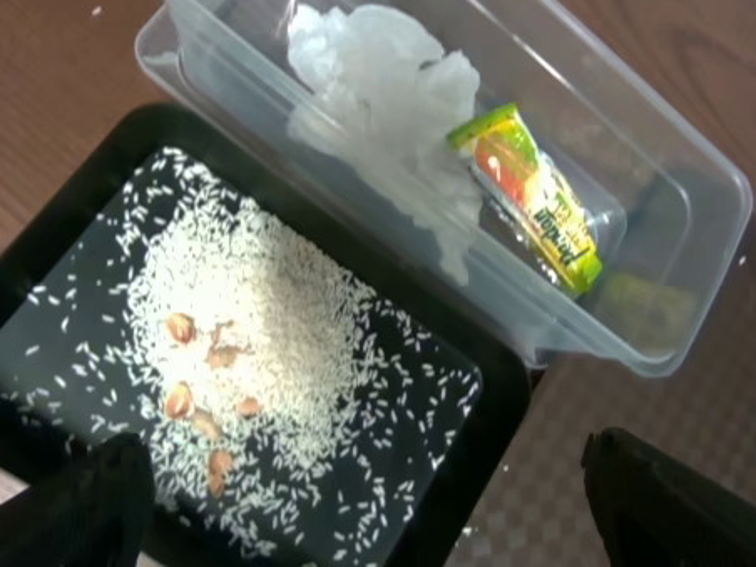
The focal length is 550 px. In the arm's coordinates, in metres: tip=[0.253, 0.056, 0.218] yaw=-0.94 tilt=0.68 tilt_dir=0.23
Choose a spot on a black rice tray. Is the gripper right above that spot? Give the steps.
Black rice tray: pixel (318, 393)
Spot straight below the gripper: (243, 385)
Gap right in the picture ≈ 0.044 m
Gap up in the picture ≈ -0.005 m
Picture right, in the arm's axes = (cos(yaw), sin(yaw)) = (cos(-0.94), sin(-0.94)) = (0.590, -0.808)
Picture up, in the arm's axes = (-sin(yaw), cos(yaw)) = (0.808, 0.590)
Move = gap right * picture right + gap up * picture up = 0.044 * (0.590, -0.808) + (-0.005) * (0.808, 0.590) = (0.022, -0.039) m
New position = tip + move = (0.253, 0.056) + (0.022, -0.039) = (0.275, 0.017) m
Length of the move = sqrt(0.022^2 + (-0.039)^2) = 0.045 m
Lined up (within 0.02 m)? 0.045 >= 0.02, so no
